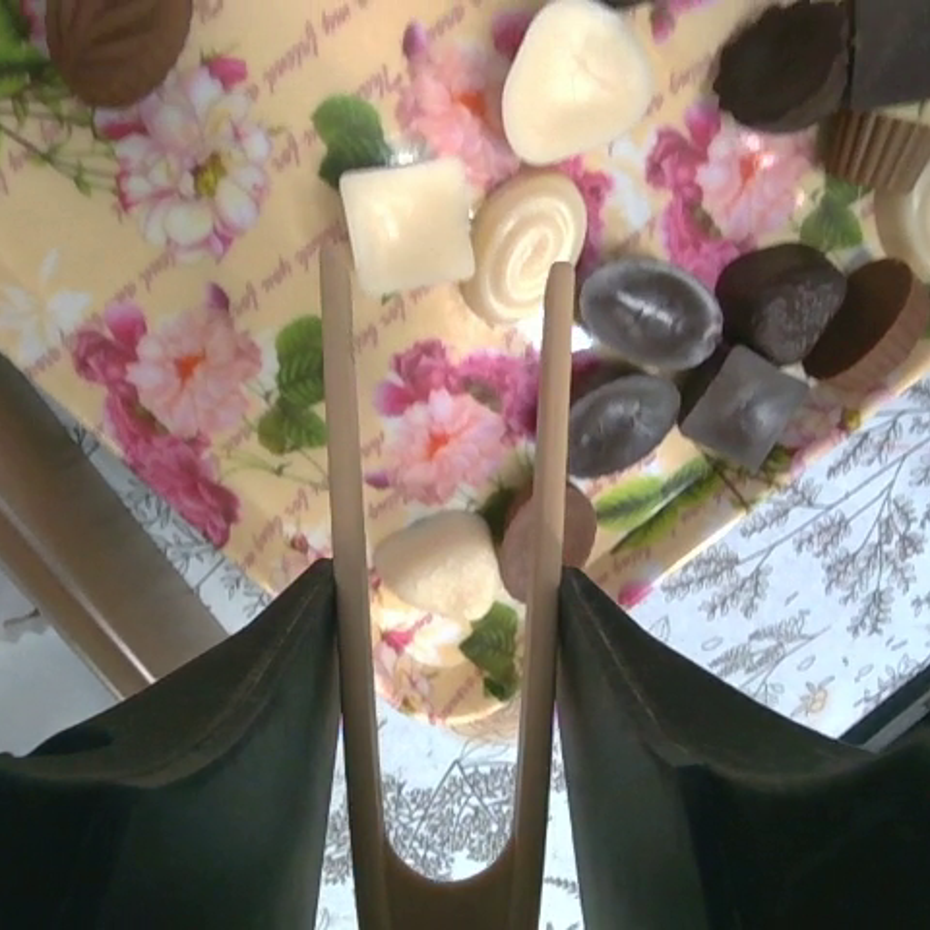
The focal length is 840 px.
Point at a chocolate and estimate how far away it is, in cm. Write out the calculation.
Pixel: (783, 285)
Endpoints: (722, 270), (828, 323)
Apparent size = √((828 − 722)² + (323 − 270)²) = 119 px
Physical size ≈ 3.0 cm
Distance from the camera = focal length × physical size / apparent size = 840 × 3.0 / 119 = 21.2 cm
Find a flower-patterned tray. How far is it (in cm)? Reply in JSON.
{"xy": [115, 231], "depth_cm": 19.2}
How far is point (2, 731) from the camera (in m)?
0.23
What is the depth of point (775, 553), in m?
0.26
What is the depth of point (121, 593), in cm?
19.0
